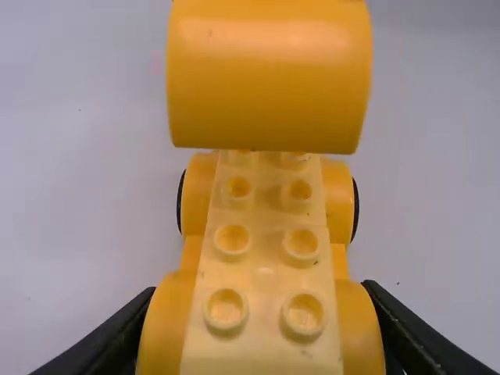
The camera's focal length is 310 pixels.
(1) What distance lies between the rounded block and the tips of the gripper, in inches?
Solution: 3 inches
